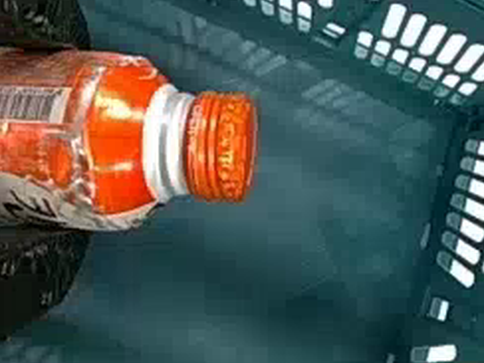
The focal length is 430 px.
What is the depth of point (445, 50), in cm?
25.5
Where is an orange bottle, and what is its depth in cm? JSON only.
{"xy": [40, 137], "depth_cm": 14.2}
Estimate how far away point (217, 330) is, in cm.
26.2
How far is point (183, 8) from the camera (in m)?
0.298
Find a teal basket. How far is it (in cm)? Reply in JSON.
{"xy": [473, 12], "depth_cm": 21.8}
